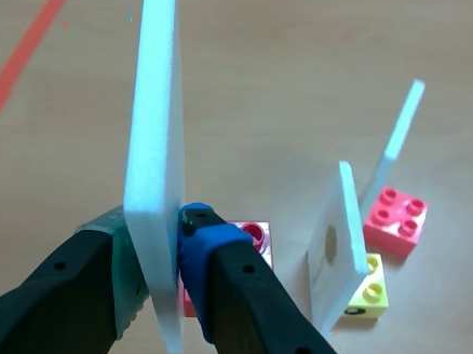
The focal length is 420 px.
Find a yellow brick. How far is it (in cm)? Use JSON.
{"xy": [369, 300], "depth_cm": 23.4}
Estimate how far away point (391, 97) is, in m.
0.340
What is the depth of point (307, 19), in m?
0.398
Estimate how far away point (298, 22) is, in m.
0.398
